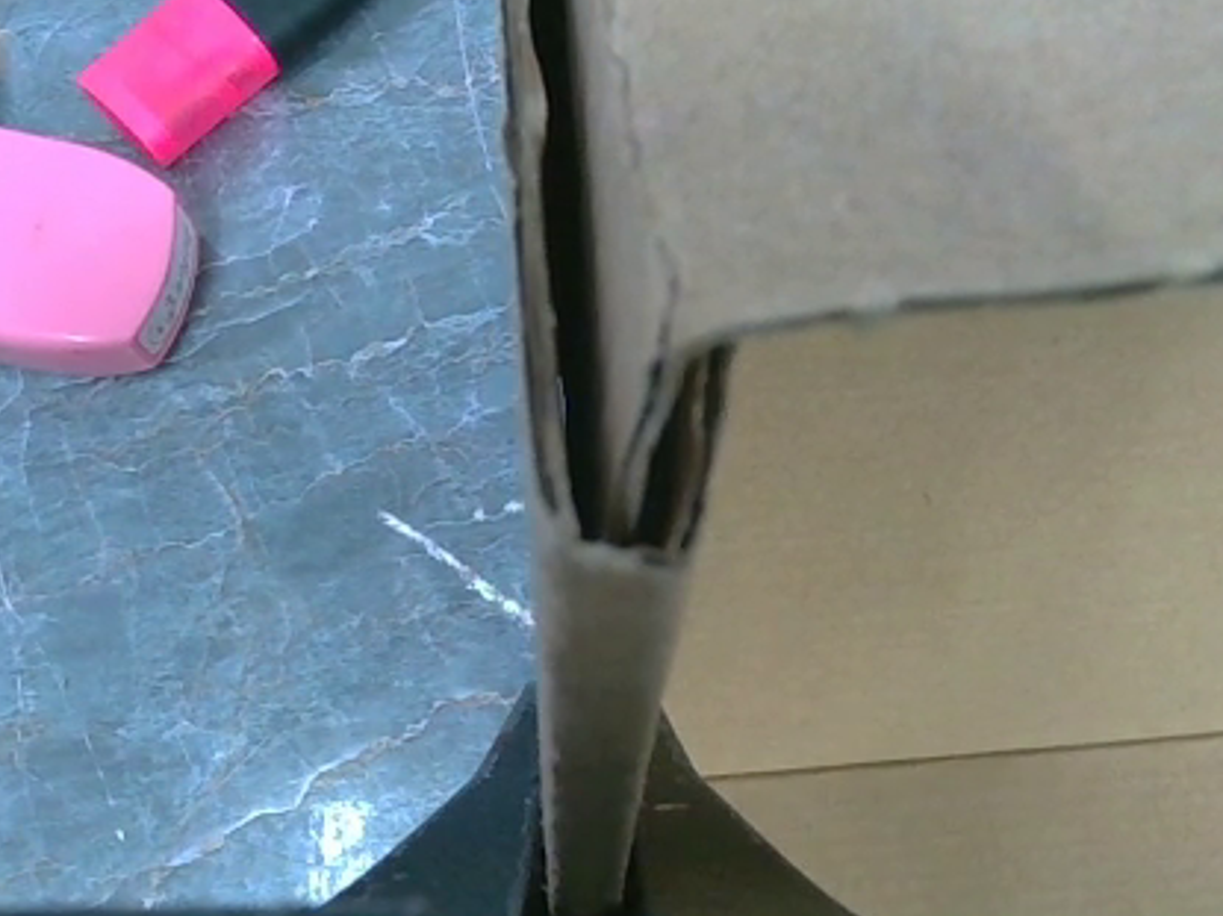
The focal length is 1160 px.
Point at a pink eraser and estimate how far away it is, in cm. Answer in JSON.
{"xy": [36, 251], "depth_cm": 21.8}
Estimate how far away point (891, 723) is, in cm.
21.5
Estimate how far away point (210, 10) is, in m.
0.232
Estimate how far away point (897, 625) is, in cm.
18.9
